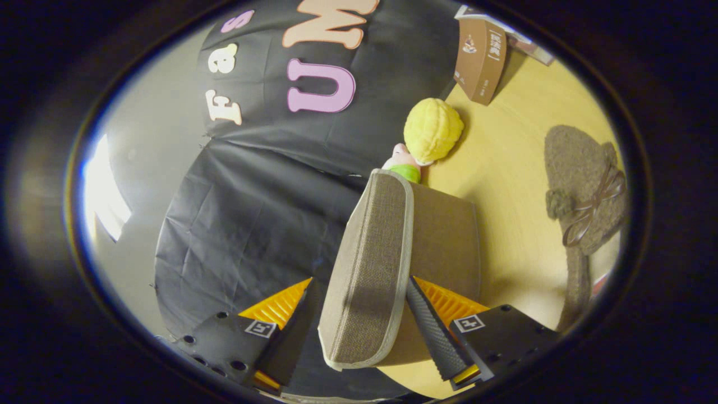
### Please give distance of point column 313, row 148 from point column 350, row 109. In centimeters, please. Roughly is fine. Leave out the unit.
34

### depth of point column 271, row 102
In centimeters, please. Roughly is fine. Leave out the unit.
68

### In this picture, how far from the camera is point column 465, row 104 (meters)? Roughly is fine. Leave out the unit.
0.31

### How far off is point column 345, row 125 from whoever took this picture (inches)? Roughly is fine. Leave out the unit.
30

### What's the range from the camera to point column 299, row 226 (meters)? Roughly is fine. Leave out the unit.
0.86

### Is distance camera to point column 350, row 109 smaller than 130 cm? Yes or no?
Yes.

